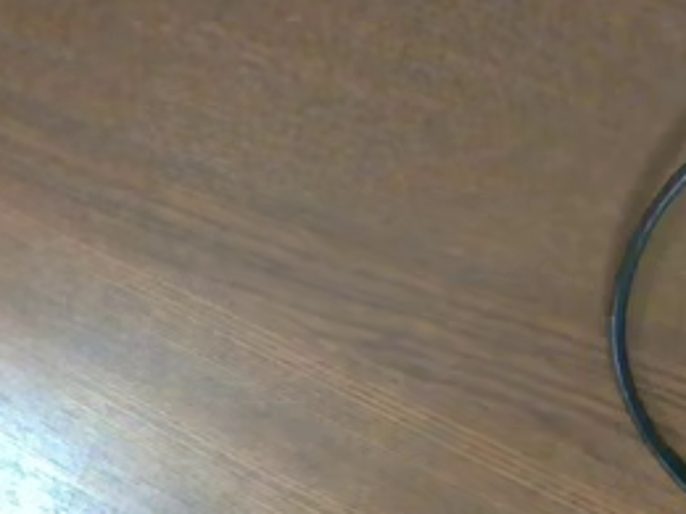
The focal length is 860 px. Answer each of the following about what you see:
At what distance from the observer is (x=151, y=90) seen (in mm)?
369

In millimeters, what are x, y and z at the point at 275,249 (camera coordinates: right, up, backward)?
(-26, 2, -342)

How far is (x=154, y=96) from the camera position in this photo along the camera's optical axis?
368 millimetres

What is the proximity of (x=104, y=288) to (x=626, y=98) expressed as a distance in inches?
8.71

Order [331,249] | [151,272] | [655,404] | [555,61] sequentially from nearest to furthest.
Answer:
[655,404] → [555,61] → [331,249] → [151,272]

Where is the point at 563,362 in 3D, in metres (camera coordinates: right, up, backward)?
(0.079, -0.038, -0.300)

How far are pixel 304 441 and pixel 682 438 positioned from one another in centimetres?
13.9

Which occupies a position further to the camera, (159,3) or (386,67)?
(159,3)

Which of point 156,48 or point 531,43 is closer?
point 531,43

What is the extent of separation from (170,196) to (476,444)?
0.16 meters

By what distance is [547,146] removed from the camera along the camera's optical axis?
0.31 metres

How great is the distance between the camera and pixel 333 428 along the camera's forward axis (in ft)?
1.07

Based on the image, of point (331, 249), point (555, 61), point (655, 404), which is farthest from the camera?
point (331, 249)

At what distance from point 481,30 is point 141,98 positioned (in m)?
0.14

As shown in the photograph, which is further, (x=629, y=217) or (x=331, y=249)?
(x=331, y=249)

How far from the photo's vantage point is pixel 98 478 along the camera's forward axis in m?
0.36

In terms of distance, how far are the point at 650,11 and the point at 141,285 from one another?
223 mm

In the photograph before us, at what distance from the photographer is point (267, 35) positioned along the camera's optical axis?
0.35 metres

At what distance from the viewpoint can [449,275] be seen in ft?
1.04

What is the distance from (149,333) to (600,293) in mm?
181

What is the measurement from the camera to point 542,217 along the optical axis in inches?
12.16

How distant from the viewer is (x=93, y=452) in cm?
35.9

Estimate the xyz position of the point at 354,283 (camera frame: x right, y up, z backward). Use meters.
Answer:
(0.005, -0.011, -0.329)
